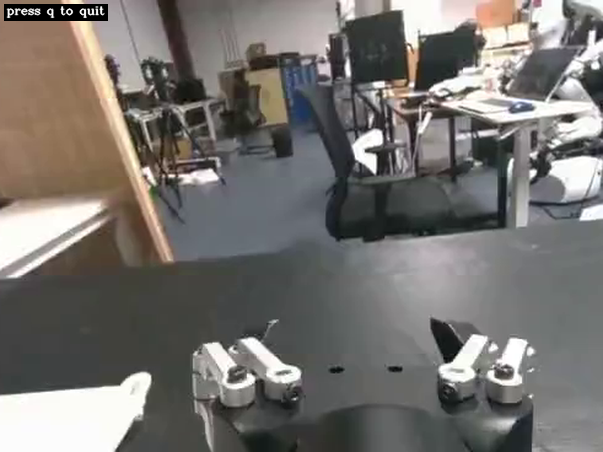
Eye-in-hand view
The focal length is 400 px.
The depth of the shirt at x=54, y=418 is 36 centimeters.
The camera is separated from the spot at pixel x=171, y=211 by 386 centimeters.
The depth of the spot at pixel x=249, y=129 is 703 centimeters.
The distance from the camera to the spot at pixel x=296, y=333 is 44 centimeters.
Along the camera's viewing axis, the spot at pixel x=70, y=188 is 154 centimeters out.
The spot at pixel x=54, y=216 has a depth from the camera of 115 centimeters.
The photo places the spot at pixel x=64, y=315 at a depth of 57 centimeters.
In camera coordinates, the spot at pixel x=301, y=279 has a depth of 55 centimeters.
